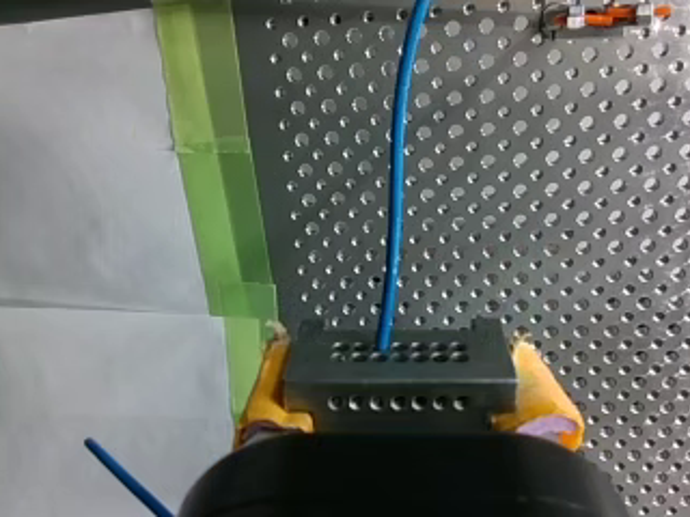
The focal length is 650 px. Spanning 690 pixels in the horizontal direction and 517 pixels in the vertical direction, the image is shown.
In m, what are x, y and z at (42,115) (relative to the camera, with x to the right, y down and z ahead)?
(-0.202, -0.096, 0.454)

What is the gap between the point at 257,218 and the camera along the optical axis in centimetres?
45.0

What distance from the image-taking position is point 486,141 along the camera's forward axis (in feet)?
1.334

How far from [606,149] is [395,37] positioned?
147 millimetres

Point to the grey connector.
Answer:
(399, 375)

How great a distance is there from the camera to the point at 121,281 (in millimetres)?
486

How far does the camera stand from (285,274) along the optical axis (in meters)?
0.460

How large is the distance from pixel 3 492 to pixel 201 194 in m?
0.359

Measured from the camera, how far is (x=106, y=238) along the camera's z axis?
18.76 inches

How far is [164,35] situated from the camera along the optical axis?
0.421 meters

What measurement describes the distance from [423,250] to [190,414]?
230mm

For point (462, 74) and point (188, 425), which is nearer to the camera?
point (462, 74)

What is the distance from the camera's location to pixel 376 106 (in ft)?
1.350

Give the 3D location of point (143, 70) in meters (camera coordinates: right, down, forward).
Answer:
(-0.128, -0.121, 0.431)

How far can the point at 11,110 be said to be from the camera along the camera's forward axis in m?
0.457

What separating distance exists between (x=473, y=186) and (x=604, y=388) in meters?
0.175

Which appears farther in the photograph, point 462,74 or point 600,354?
point 600,354

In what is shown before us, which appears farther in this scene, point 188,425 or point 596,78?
point 188,425
